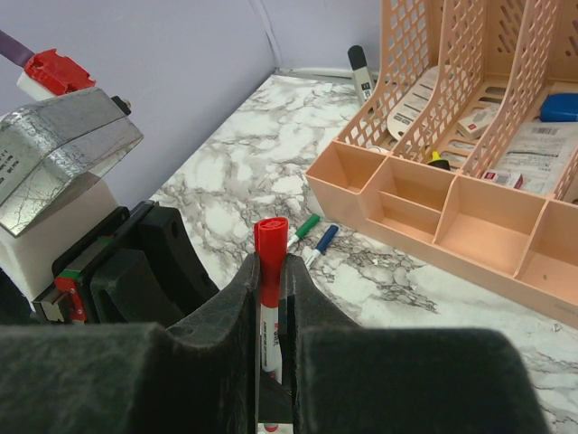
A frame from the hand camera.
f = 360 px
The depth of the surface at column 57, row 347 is 0.03 m.
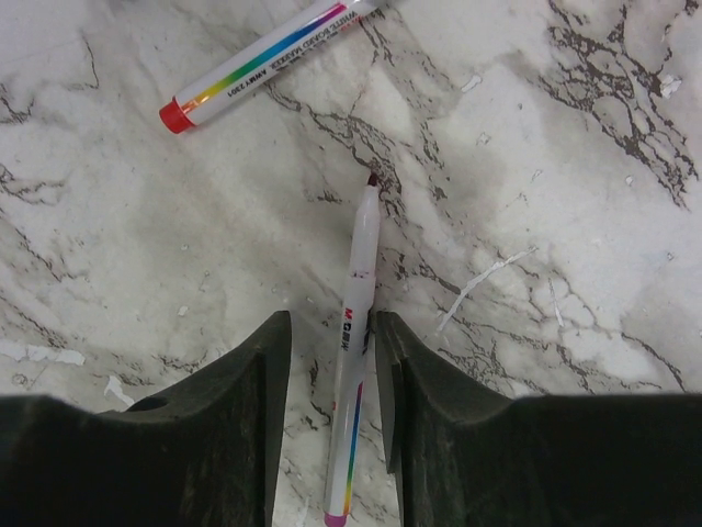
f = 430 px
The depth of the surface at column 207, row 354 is 0.16 m.
